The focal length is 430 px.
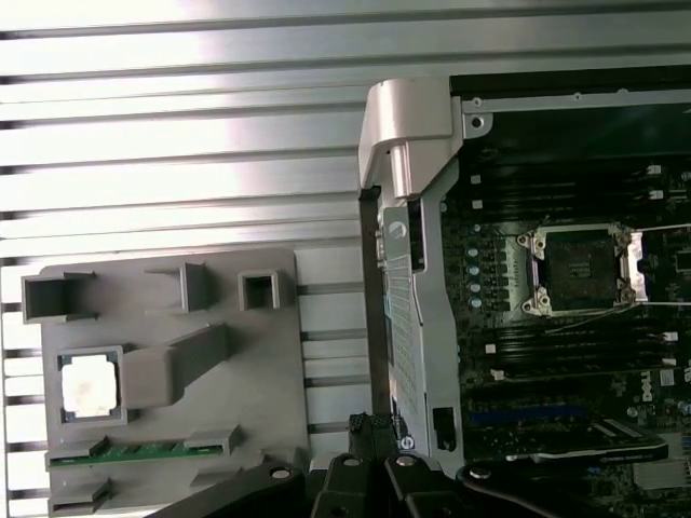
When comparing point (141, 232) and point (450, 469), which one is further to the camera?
point (141, 232)

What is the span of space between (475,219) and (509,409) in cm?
15.7

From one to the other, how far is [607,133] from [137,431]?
420 mm

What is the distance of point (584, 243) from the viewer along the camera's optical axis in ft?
1.158

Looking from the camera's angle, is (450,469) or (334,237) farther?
(334,237)

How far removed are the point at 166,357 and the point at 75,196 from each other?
230mm

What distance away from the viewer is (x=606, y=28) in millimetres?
381

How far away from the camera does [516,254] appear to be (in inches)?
13.87

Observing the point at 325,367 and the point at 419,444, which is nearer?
the point at 419,444

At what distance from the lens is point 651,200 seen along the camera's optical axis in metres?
0.347

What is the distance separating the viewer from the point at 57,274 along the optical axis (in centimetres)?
32.5

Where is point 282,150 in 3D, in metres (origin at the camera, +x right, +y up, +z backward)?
(-0.053, 0.099, -0.374)

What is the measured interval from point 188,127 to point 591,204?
35.0cm

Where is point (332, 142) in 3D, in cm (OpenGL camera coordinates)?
(-1.0, 10.5, -37.5)

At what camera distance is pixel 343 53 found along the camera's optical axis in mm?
377

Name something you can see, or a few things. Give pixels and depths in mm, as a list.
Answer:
- socket (577,271): 353 mm
- cpu (89,384): 344 mm
- green memory stick (139,450): 344 mm

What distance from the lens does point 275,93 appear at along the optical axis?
376 mm

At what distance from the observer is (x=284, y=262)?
367 mm
